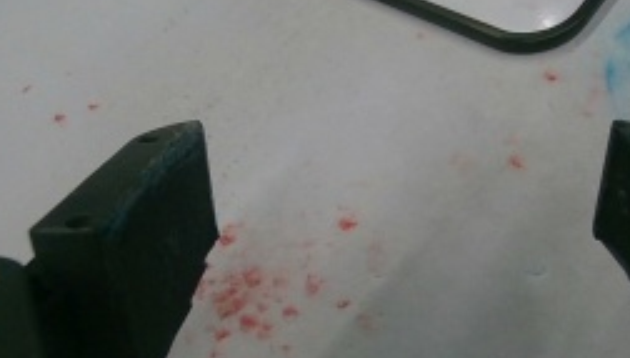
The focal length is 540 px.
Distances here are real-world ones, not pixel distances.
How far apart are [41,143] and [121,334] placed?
13.0cm

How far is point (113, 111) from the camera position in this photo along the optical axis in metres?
0.19

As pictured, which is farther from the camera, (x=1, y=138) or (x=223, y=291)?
(x=1, y=138)

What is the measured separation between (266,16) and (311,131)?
0.176 ft

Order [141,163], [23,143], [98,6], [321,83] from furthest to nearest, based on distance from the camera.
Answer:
1. [98,6]
2. [23,143]
3. [321,83]
4. [141,163]

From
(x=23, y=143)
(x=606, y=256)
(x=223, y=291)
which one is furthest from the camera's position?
(x=23, y=143)

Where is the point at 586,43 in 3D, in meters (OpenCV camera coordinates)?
(0.077, -0.038, 0.146)

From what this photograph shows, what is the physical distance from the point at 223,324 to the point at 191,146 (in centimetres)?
5.4

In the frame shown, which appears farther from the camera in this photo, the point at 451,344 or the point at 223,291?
the point at 223,291

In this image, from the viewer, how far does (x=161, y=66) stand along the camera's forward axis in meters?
0.19

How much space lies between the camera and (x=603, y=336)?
108mm

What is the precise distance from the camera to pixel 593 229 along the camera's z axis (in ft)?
0.38

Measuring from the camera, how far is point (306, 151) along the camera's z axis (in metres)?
0.16

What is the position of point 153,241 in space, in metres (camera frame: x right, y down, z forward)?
(-0.024, 0.010, 0.086)

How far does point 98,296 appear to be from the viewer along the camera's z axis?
0.252 ft

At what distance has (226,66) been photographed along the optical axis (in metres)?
0.18

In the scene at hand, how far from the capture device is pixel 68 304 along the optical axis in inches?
3.07

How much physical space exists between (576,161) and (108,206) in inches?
4.21

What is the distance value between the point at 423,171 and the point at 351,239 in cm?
2.6

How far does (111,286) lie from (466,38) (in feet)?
0.41

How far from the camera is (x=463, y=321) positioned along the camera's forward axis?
0.390 feet

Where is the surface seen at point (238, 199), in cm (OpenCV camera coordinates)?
(-2.1, 0.6, 15.4)

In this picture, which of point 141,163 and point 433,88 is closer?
point 141,163
